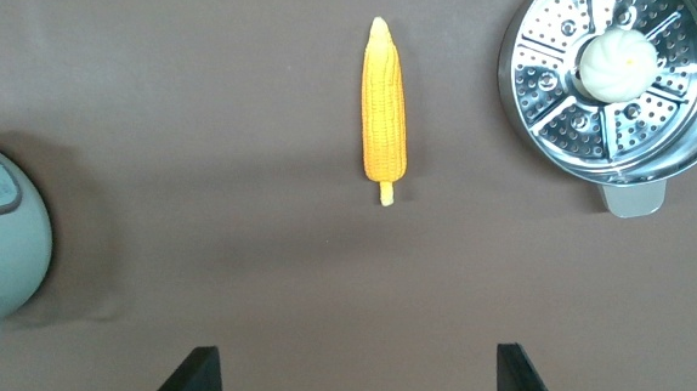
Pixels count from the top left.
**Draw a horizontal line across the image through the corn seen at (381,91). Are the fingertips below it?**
yes

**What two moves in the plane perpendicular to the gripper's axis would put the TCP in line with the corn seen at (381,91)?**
0.4 centimetres right, then 11.6 centimetres up

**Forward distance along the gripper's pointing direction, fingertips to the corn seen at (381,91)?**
35.7 centimetres

